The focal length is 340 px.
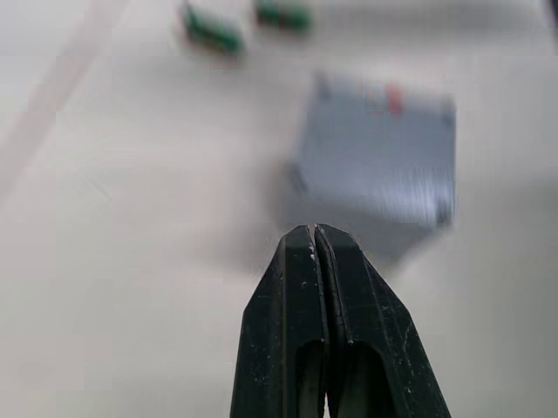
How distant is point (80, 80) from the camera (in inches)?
10.20

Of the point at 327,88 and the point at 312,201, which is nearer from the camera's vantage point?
the point at 312,201

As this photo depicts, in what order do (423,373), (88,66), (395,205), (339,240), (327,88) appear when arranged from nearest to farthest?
(423,373), (339,240), (395,205), (327,88), (88,66)

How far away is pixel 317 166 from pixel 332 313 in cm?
10.8

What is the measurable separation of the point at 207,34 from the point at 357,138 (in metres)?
0.16

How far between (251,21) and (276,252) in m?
0.28

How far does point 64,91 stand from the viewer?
0.833 feet

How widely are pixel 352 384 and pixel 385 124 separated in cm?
14.5

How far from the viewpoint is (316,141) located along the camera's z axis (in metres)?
0.17

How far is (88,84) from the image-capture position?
0.846 ft

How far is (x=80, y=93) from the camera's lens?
253mm

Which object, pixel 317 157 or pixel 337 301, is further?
pixel 317 157

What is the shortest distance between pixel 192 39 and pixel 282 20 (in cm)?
7.4

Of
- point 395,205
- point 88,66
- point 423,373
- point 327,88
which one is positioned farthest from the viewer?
point 88,66

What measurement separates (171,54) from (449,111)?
0.21 metres

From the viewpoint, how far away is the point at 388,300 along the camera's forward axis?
0.07 meters

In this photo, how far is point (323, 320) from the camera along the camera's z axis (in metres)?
0.06

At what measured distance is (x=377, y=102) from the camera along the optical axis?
0.18m

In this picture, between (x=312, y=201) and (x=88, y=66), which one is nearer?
(x=312, y=201)

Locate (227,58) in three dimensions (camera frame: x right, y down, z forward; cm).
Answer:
(-4.1, -11.8, 27.1)

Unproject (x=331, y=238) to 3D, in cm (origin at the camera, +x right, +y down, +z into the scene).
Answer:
(1.2, 0.7, 7.9)

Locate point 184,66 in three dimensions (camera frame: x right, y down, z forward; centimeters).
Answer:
(-7.4, -11.0, 26.6)

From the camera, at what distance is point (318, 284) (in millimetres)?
67
